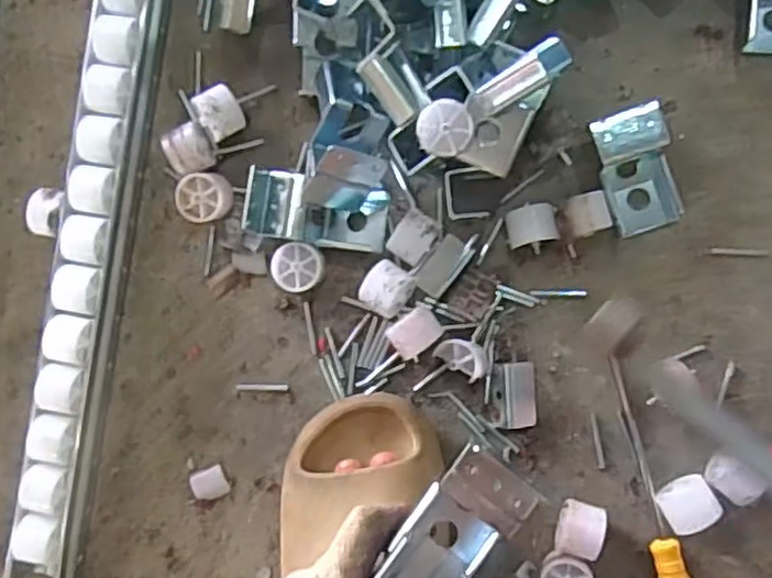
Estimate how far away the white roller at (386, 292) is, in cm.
51.7
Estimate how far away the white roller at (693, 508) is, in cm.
49.0
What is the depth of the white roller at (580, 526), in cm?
50.1
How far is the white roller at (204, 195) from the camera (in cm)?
53.7
